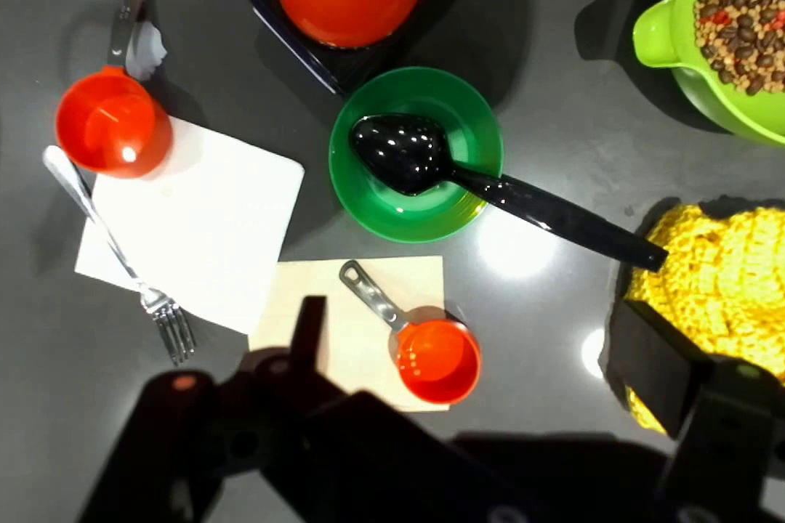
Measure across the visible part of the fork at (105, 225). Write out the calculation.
True size ≈ 20.2 cm
Edge pixels: (54, 146), (190, 355)
Apparent size = √((190 - 54)² + (355 - 146)²) = 249 px
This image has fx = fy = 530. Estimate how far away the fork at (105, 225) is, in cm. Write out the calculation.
Distance from the camera = focal length × true size / apparent size = 530 × 20.2 / 249 = 43.0 cm
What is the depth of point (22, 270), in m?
0.46
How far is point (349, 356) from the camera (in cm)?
44.9
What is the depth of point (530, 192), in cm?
35.6
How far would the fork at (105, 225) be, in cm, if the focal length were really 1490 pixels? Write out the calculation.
Distance from the camera = focal length × true size / apparent size = 1490 × 20.2 / 249 = 120.9 cm
